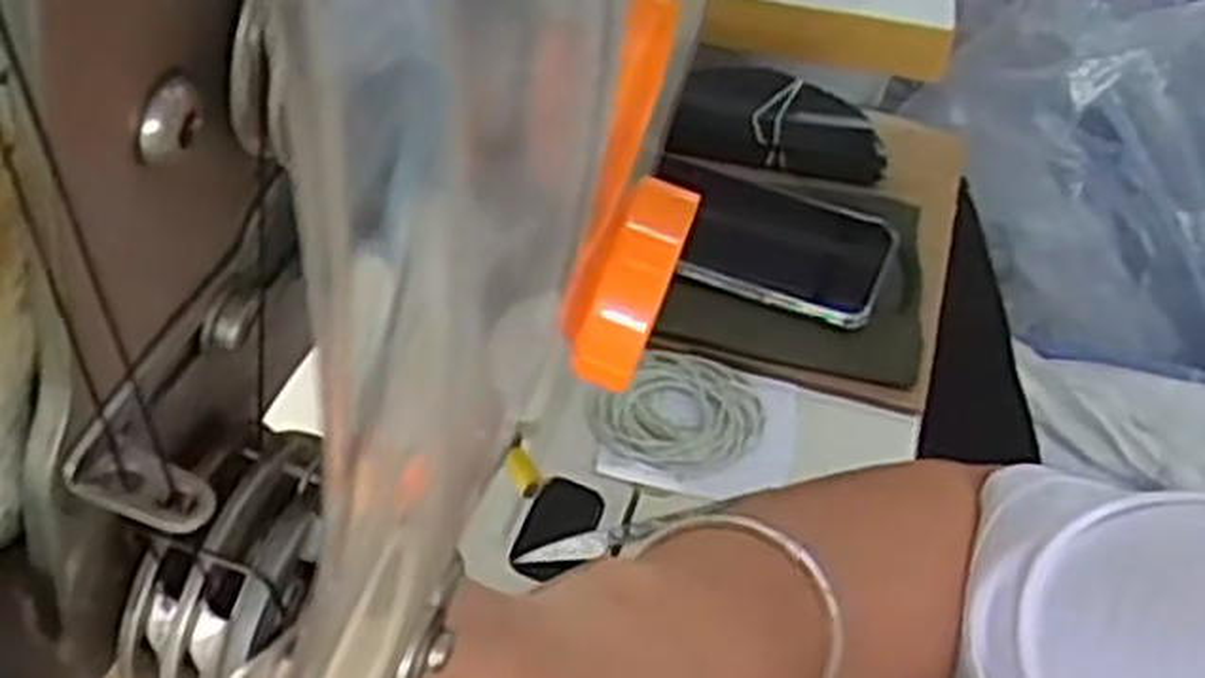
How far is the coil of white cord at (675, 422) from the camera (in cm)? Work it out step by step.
Edge pixels: (587, 414), (765, 414)
Real size ≈ 8.0 cm
Size in the image = 765 − 587 = 178 px
Focal length ≈ 1280 px
Distance from the camera = focal length × real size ÷ size in the image = 1280 × 8.0 ÷ 178 = 57.5 cm
